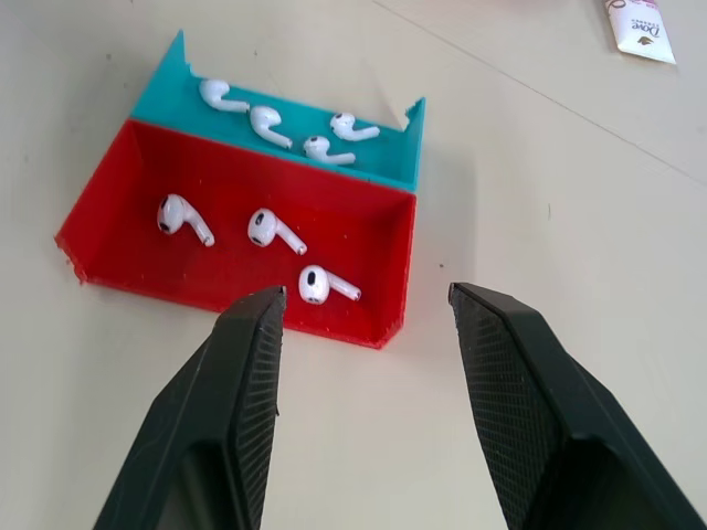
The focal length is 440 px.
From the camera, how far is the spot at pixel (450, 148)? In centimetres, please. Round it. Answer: about 31 centimetres
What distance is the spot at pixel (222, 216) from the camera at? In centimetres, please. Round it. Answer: about 23 centimetres
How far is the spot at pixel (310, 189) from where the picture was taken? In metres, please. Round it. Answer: about 0.24 metres
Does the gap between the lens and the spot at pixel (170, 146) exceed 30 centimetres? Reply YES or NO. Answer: NO
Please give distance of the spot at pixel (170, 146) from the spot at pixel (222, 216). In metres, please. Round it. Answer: about 0.04 metres
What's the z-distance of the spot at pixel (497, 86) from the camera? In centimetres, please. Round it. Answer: about 36 centimetres
